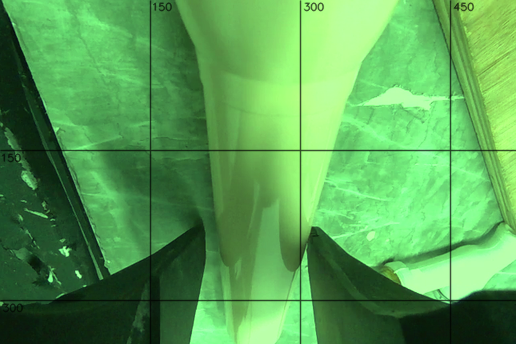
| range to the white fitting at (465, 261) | 21.6 centimeters |
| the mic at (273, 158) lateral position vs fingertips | right by 0.8 centimeters |
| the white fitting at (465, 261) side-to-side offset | right by 13.0 centimeters |
